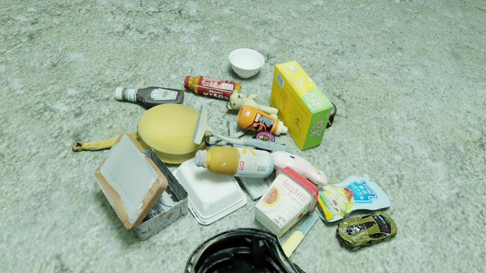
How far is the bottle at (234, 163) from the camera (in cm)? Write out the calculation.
Edges: (194, 157), (274, 165)
Actual size ≈ 18.6 cm
Size in the image = sqrt((274 - 194)^2 + (165 - 157)^2) = 80 px
Focal length ≈ 350 px
Distance = focal length * actual size / size in the image = 350 * 18.6 / 80 = 81.4 cm
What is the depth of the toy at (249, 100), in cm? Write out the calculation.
Edges: (226, 102), (277, 113)
Actual size ≈ 15.5 cm
Size in the image = sqrt((277 - 226)^2 + (113 - 102)^2) = 52 px
Distance = focal length * actual size / size in the image = 350 * 15.5 / 52 = 104.3 cm
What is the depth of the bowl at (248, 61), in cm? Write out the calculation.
Edges: (229, 60), (264, 60)
Actual size ≈ 11.9 cm
Size in the image = 264 - 229 = 35 px
Distance = focal length * actual size / size in the image = 350 * 11.9 / 35 = 119.0 cm
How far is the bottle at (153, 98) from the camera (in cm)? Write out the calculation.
Edges: (115, 98), (183, 96)
Actual size ≈ 20.2 cm
Size in the image = sqrt((183 - 115)^2 + (98 - 96)^2) = 68 px
Distance = focal length * actual size / size in the image = 350 * 20.2 / 68 = 104.0 cm
